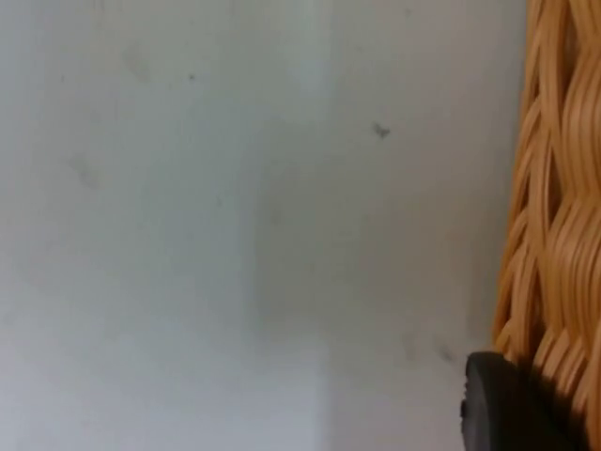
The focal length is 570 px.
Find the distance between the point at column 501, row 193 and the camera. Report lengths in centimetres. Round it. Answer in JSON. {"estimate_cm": 14}
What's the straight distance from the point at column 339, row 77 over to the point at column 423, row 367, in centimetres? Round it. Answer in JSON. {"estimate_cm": 7}
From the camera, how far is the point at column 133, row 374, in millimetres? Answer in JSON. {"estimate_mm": 131}
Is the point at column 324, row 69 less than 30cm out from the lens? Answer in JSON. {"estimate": true}
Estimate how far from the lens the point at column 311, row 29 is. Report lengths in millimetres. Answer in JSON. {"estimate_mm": 123}
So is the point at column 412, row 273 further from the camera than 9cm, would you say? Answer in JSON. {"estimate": true}
